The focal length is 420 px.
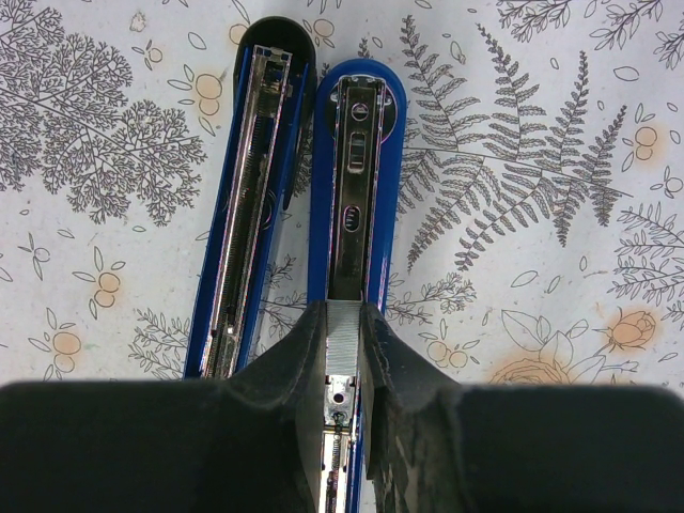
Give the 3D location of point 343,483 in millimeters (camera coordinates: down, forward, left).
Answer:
(92, 172, 1)

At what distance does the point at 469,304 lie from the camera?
0.606ft

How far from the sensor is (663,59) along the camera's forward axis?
0.545 feet

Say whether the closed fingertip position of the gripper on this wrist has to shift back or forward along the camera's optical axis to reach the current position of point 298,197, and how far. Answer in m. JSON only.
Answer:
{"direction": "forward", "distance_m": 0.028}

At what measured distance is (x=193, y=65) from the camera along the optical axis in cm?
16.9

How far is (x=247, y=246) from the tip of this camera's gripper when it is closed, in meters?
0.043

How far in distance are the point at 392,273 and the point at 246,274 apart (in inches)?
2.48

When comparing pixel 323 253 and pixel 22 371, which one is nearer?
pixel 323 253

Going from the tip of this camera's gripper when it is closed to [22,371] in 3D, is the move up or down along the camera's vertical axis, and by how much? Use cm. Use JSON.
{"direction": "down", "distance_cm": 3.3}

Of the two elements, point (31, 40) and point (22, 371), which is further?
point (22, 371)

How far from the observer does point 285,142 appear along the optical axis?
0.491 ft

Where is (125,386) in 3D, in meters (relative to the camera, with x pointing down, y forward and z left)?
(0.010, 0.035, 0.018)

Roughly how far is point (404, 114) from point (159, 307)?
0.439 ft

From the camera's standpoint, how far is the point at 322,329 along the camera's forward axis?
0.118 metres

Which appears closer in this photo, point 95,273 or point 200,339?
point 200,339

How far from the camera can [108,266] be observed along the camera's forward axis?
0.603 feet

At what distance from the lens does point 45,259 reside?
7.23 inches

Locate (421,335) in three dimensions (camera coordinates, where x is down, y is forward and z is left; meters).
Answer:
(0.033, 0.187, -0.034)

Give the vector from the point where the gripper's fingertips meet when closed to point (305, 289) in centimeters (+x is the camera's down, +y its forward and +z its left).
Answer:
(-0.6, 3.5, 1.7)

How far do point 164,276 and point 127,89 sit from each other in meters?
0.079

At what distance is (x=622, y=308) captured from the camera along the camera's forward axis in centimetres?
18.4

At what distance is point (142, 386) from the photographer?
0.035 meters

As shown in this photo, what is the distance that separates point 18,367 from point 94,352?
37mm

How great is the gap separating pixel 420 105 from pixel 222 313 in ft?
0.377

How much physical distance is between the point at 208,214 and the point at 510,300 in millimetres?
137
